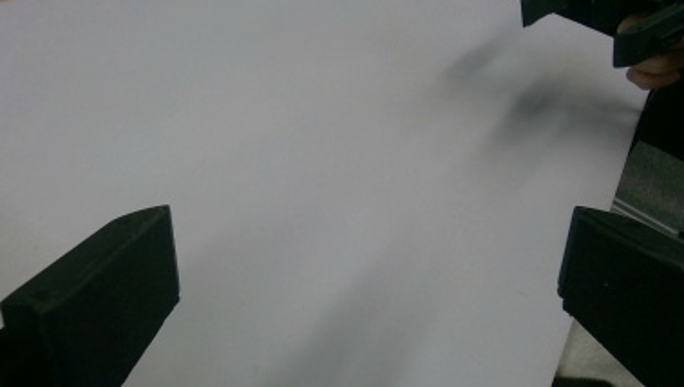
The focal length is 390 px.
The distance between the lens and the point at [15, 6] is 33.6 centimeters.
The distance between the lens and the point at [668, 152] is 141.4 centimeters.
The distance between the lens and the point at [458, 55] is 41.2 centimeters.
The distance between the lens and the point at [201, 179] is 25.1 centimeters.
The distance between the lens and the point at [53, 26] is 32.7 centimeters.
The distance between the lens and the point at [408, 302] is 22.1 centimeters.
